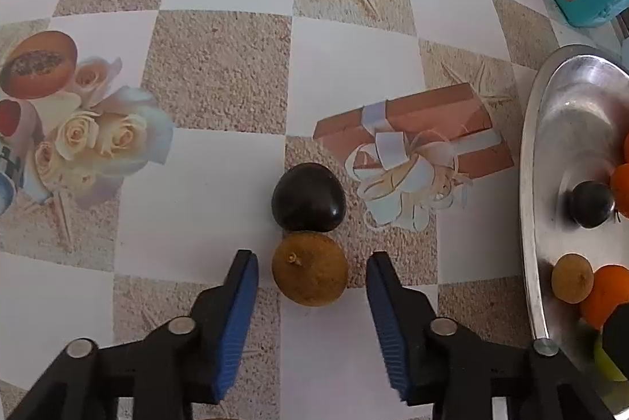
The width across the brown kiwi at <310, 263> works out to 2.5 centimeters.
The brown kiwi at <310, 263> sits 11.2 centimeters from the camera.
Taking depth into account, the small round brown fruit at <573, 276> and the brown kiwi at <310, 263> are 13.2 centimeters apart.
